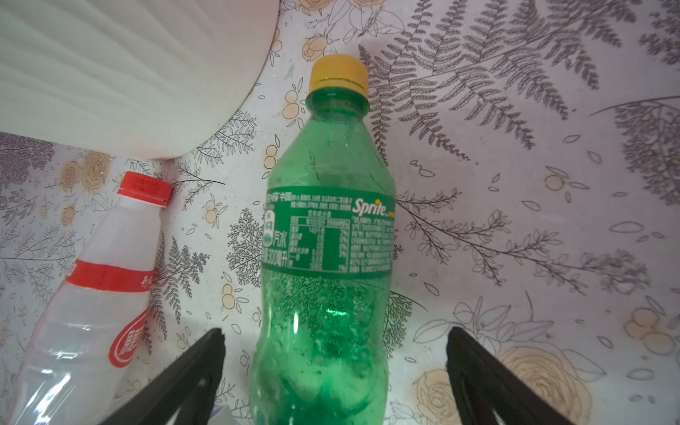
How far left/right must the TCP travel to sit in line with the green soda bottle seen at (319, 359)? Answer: 0.5 centimeters left
